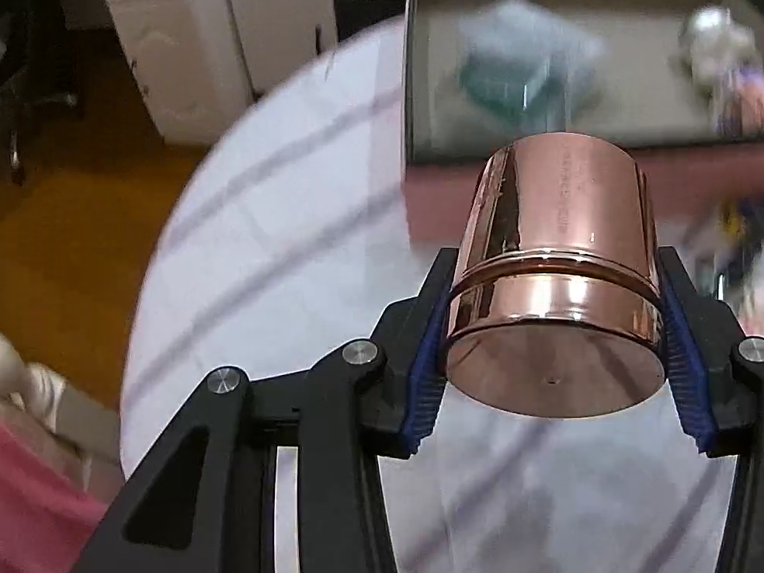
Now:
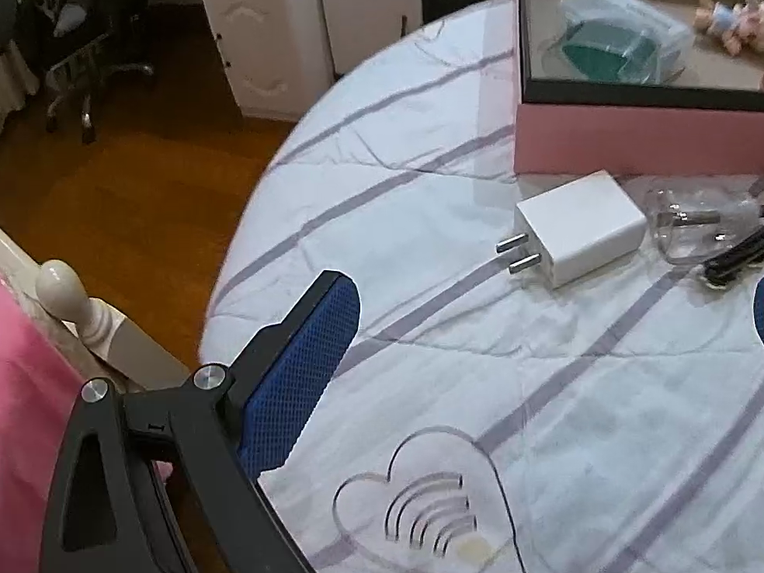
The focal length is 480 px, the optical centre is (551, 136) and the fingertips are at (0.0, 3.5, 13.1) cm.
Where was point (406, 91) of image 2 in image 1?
[289, 147]
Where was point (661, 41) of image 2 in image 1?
[569, 67]
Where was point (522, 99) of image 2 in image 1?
[407, 162]
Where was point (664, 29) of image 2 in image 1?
[574, 51]
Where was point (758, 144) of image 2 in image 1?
[687, 185]
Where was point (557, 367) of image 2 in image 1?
[477, 478]
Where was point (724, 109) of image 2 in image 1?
[643, 150]
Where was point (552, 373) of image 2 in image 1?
[473, 484]
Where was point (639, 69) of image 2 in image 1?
[544, 104]
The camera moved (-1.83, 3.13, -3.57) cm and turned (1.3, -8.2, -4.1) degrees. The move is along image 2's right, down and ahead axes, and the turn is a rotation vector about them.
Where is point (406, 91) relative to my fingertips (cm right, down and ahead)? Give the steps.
Same point in image 1: (289, 147)
Lens distortion: significant, but it mostly cancels in the depth
Corrected for the turn = (289, 147) rotated by (-1.3, 8.2, 4.1) degrees = (372, 142)
Parallax in y = 142 − 91 = 51 px
Pixels from centre = 142 − 136 = 6 px
Depth = (focal length × move down − pixels from centre × move ahead) ÷ parallax = (480 × 3.13 − 6 × (-3.57)) ÷ 51 = (1502.4 − (-21.42)) ÷ 51 = 1523.82 ÷ 51 = 29.9 cm
Right of the camera ≈ -9.3 cm
Down from the camera ≈ -2.9 cm
From the fingertips = (right, down, depth) − fingertips = (-9.3, -2.9, 29.9) − (0.0, 3.5, 13.1) = (-9.3, -6.4, 16.8) cm
Between the fingers? no
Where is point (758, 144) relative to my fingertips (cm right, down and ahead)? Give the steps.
Same point in image 1: (687, 185)
Lens distortion: small
Corrected for the turn = (687, 185) rotated by (-1.3, 8.2, 4.1) degrees = (761, 212)
Parallax in y = 212 − 144 = 68 px
Pixels from centre = 212 − 136 = 76 px
Depth = (focal length × move down − pixels from centre × move ahead) ÷ parallax = (480 × 3.13 − 76 × (-3.57)) ÷ 68 = (1502.4 − (-271.32)) ÷ 68 = 1773.72 ÷ 68 = 26.1 cm
Right of the camera ≈ 12.0 cm
Down from the camera ≈ 0.5 cm
From the fingertips = (right, down, depth) − fingertips = (12.0, 0.5, 26.1) − (0.0, 3.5, 13.1) = (12.0, -3.0, 13.0) cm
Between the fingers? no
